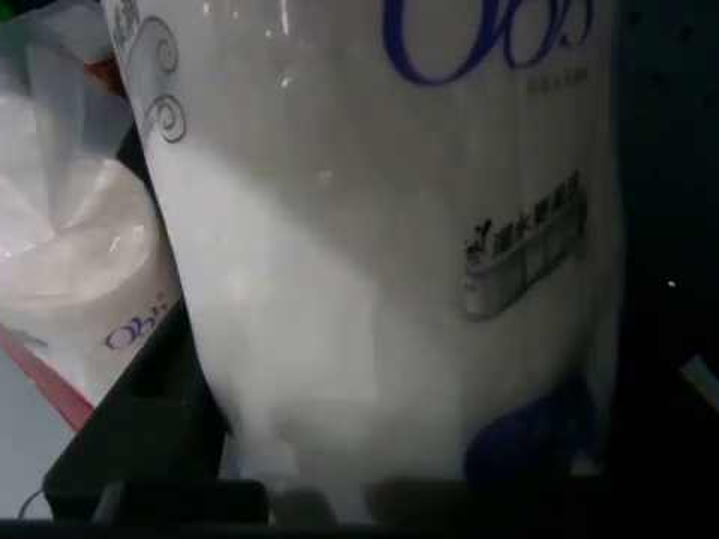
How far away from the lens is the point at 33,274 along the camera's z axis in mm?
169

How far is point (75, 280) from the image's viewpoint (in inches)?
6.68

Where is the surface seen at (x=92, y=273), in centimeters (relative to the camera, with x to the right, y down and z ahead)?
(-9.6, 0.1, 17.2)

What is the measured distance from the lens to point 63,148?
8.13 inches

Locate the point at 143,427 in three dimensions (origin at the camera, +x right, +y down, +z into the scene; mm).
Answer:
(-35, 26, 78)

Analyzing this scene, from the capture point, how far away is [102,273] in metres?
0.173

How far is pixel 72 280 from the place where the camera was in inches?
6.67

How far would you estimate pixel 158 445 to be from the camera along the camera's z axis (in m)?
0.074

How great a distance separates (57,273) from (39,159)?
0.206ft

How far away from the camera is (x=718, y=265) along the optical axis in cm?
28.5

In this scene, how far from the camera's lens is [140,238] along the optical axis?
0.180m

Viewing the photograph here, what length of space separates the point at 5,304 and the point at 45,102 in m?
0.105

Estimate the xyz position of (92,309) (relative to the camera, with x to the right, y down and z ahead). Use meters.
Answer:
(-0.096, 0.014, 0.172)

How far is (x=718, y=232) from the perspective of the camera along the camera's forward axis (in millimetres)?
279

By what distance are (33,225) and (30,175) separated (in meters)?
0.028

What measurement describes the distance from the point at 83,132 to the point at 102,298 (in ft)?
0.299

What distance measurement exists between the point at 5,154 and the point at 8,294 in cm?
6.8
